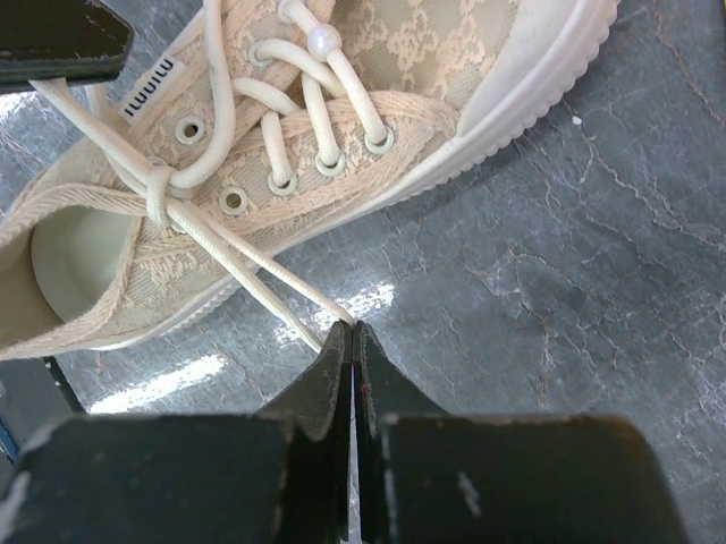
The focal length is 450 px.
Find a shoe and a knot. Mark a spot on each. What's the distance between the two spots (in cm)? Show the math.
Shoe: at (288, 118), depth ~ 13.1 cm
Knot: at (157, 180), depth ~ 12.2 cm
Difference in the image plane ~ 4.0 cm
Depth difference = 13.1 - 12.2 = 0.9 cm
Straight-line distance = sqrt(difference in the image plane**2 + depth difference**2) = sqrt(4.0**2 + 0.9**2) = 4.1 cm
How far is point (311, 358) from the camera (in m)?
0.214
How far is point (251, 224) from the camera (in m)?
0.137
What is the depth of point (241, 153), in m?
0.133
